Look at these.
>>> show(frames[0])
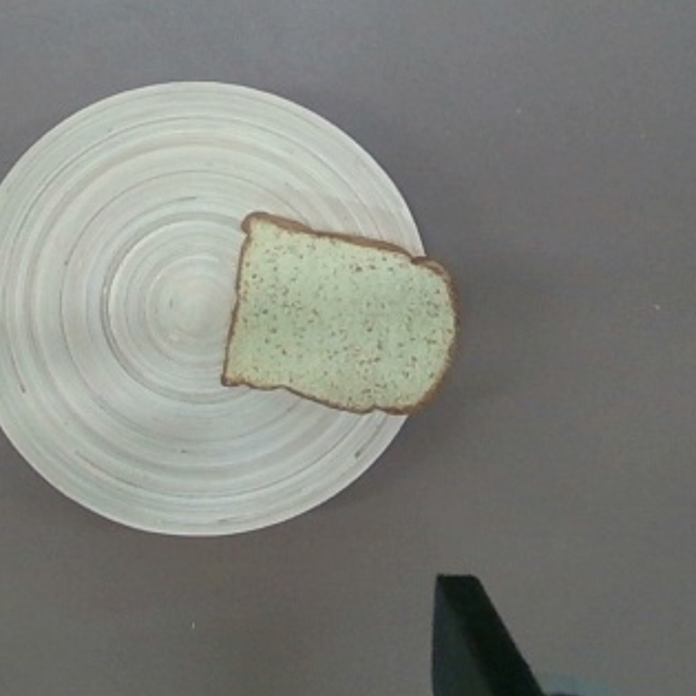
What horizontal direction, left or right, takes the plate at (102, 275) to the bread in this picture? Right.
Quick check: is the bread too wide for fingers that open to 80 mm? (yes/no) Yes.
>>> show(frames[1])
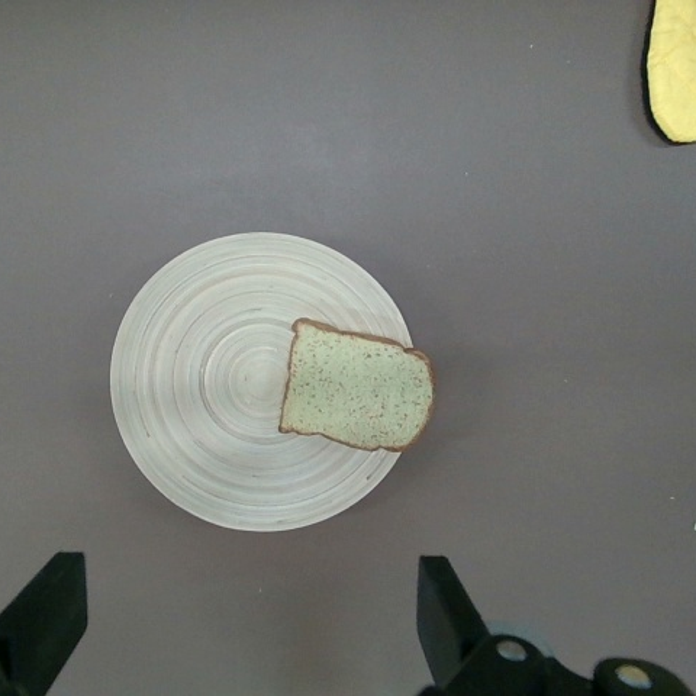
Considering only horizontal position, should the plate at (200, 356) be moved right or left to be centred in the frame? Right.
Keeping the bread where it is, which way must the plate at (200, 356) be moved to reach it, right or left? Right.
